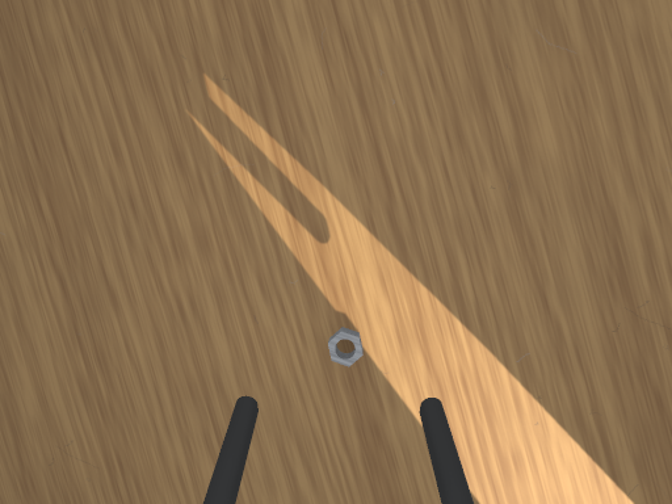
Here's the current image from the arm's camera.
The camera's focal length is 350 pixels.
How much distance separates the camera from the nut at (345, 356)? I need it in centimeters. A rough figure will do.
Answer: 18 centimeters.
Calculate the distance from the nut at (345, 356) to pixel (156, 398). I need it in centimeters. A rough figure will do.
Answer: 11 centimeters.
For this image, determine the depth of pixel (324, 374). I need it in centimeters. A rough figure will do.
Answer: 18 centimeters.
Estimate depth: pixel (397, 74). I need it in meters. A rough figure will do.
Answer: 0.17 meters.
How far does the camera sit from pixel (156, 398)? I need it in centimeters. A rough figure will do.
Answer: 19 centimeters.
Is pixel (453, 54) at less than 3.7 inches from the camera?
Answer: No.
